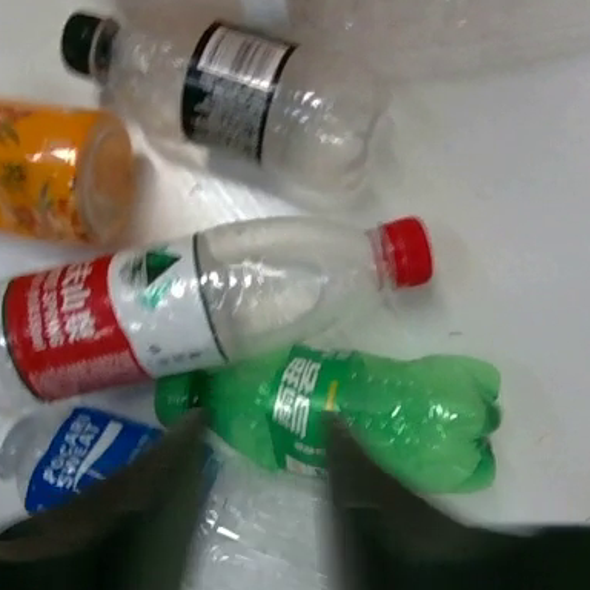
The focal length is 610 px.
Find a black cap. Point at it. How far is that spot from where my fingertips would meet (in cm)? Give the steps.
Where the fingertips would meet: pixel (261, 423), depth ≈ 14.9 cm
Black cap: pixel (89, 34), depth ≈ 28.2 cm
Forward = object depth − fingertip depth = 28.2 − 14.9 = 13.3 cm
Right of the fingertips ≈ -8.7 cm
Down from the fingertips ≈ -16.6 cm
Distance = √(forward² + right² + down²) = √(13.3² + (-8.7)² + (-16.6)²) = 23.0 cm
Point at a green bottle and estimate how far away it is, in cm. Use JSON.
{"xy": [423, 415], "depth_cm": 25.0}
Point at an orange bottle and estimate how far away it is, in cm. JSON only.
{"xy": [45, 172], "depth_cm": 26.1}
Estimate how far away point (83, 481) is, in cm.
25.8
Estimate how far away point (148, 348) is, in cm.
26.1
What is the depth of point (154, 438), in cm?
27.7
